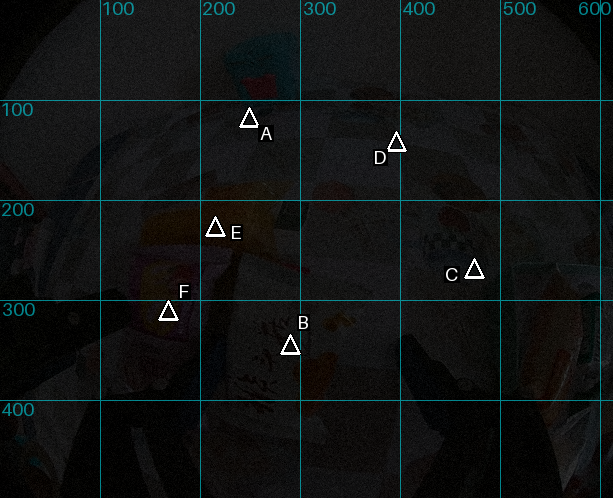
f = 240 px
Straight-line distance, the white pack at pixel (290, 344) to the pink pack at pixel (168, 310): 6.1 centimeters.
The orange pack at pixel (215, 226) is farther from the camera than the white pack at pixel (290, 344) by 2.6 centimeters.
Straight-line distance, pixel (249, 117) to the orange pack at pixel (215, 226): 19.9 centimeters.
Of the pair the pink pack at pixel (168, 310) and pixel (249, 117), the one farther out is pixel (249, 117).
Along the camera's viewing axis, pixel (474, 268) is 12.7 centimeters out.
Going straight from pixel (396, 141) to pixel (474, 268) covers 13.2 centimeters.
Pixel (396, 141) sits 18.2 centimeters from the camera.
